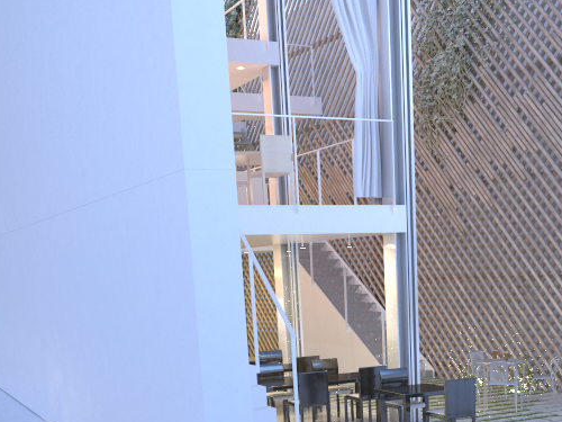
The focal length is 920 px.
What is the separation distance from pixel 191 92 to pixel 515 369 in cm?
376

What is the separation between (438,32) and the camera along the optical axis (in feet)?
27.9

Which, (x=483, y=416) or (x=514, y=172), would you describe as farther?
(x=514, y=172)

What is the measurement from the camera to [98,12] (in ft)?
14.8

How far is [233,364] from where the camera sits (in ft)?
11.6

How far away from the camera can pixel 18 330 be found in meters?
7.75

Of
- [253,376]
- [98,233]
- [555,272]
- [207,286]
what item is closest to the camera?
[207,286]

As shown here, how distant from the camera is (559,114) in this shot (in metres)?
7.23

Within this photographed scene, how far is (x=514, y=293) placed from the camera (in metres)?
7.66

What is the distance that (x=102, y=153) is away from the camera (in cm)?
464

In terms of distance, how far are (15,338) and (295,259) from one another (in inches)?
95.1

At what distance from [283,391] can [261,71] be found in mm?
2857

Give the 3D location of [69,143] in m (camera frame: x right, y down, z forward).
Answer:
(-1.09, -0.31, 5.31)

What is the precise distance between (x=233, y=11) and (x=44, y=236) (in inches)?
238

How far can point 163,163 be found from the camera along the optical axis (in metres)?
3.77

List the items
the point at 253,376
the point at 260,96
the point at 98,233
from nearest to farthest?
1. the point at 253,376
2. the point at 98,233
3. the point at 260,96

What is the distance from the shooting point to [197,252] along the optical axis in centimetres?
353

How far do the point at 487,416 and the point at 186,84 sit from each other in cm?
351

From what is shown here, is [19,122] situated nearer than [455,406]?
No

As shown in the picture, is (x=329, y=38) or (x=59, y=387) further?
(x=329, y=38)

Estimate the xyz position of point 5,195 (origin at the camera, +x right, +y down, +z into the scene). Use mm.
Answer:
(-2074, -60, 7633)

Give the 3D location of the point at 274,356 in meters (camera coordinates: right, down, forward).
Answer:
(-0.06, 1.11, 7.31)

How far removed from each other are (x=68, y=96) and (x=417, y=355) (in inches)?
100
